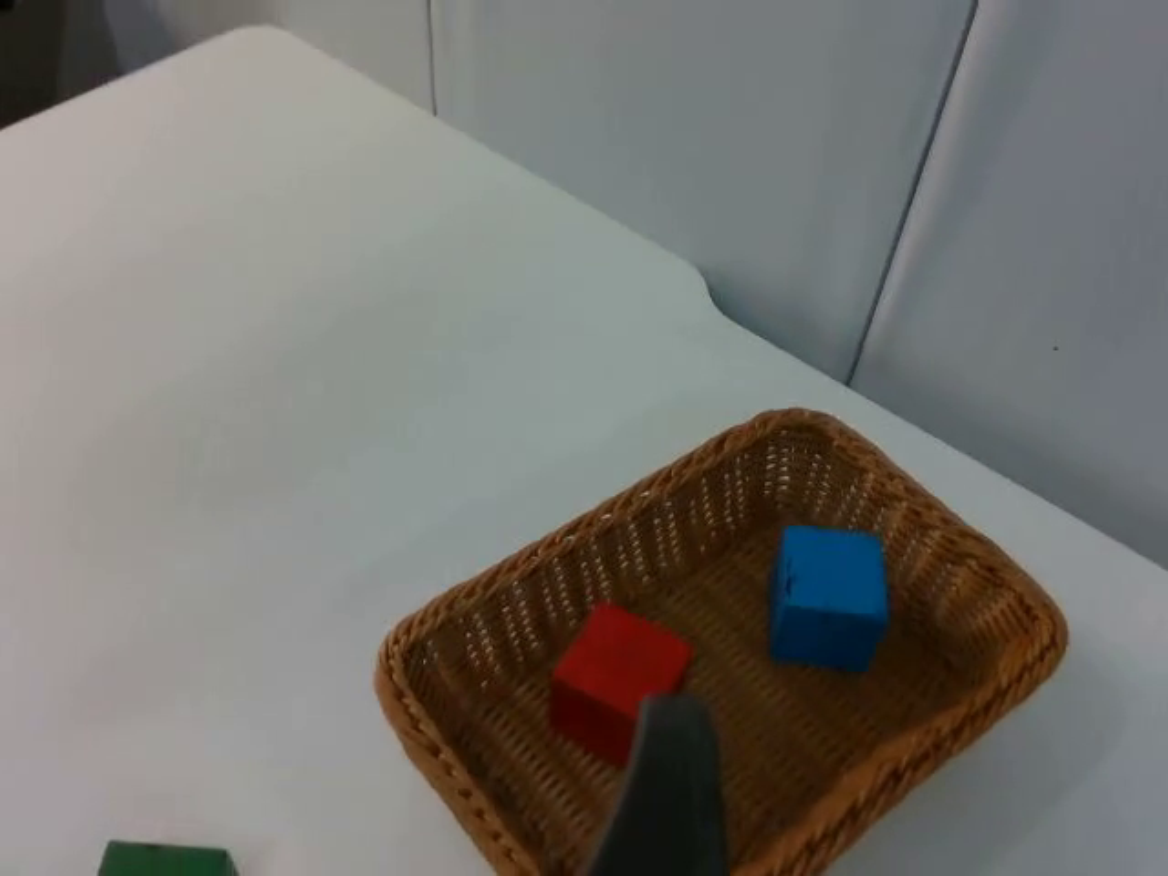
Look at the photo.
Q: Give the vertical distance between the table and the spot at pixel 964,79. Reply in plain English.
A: Its height is 205 millimetres.
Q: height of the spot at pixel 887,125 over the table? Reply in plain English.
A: It's 163 millimetres up.
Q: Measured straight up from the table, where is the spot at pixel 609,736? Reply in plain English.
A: It's 40 millimetres up.
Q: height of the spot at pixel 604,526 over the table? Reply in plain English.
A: It's 64 millimetres up.
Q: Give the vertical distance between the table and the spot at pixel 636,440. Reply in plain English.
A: Its height is 0 millimetres.
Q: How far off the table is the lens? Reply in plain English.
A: It's 498 millimetres up.
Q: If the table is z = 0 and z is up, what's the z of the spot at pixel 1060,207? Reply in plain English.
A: Its height is 162 millimetres.
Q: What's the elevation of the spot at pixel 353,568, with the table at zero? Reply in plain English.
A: Its height is 0 millimetres.
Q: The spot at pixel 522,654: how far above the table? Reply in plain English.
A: Its height is 18 millimetres.
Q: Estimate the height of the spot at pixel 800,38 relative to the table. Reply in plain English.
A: It's 190 millimetres up.
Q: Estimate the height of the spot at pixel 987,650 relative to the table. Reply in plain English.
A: Its height is 33 millimetres.
